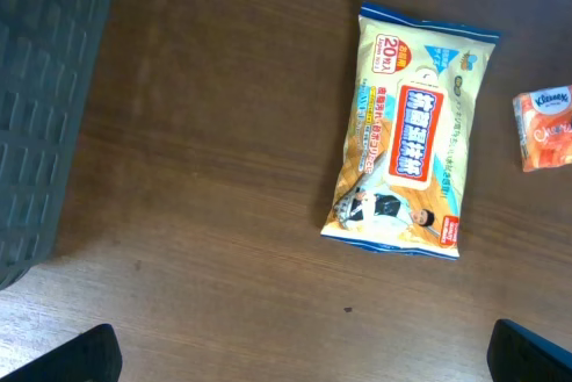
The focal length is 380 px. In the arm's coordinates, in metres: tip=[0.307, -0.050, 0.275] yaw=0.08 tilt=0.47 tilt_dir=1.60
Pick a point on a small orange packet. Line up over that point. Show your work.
Small orange packet: at (552, 144)
Spot straight below the gripper: (297, 246)
Gap right in the image ≈ 0.243 m
Gap up in the image ≈ 0.102 m
Image right, in the arm's axes = (cos(yaw), sin(yaw)) = (cos(0.08), sin(0.08)) = (0.997, 0.080)
Image up, in the arm's axes = (-sin(yaw), cos(yaw)) = (-0.080, 0.997)
Move = gap right × image right + gap up × image up = 0.243 × (0.997, 0.080) + 0.102 × (-0.080, 0.997) = (0.234, 0.121) m
New position = tip + move = (0.307, -0.050) + (0.234, 0.121) = (0.541, 0.071) m
Length of the move = √(0.234² + 0.121²) = 0.263 m
Already lined up (within 0.02 m)? 0.263 ≥ 0.02, so no
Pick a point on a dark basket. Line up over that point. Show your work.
Dark basket: at (16, 45)
Spot straight below the gripper: (297, 246)
Gap right in the image ≈ -0.187 m
Gap up in the image ≈ 0.139 m
Image right, in the arm's axes = (cos(yaw), sin(yaw)) = (cos(0.08), sin(0.08)) = (0.997, 0.080)
Image up, in the arm's axes = (-sin(yaw), cos(yaw)) = (-0.080, 0.997)
Move = gap right × image right + gap up × image up = -0.187 × (0.997, 0.080) + 0.139 × (-0.080, 0.997) = (-0.198, 0.124) m
New position = tip + move = (0.307, -0.050) + (-0.198, 0.124) = (0.109, 0.074) m
Length of the move = √((-0.198)² + 0.124²) = 0.234 m
Already lined up (within 0.02 m)? 0.234 ≥ 0.02, so no
